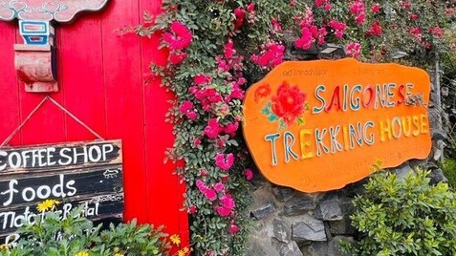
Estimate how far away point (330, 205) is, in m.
2.398
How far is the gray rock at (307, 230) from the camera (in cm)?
231.6
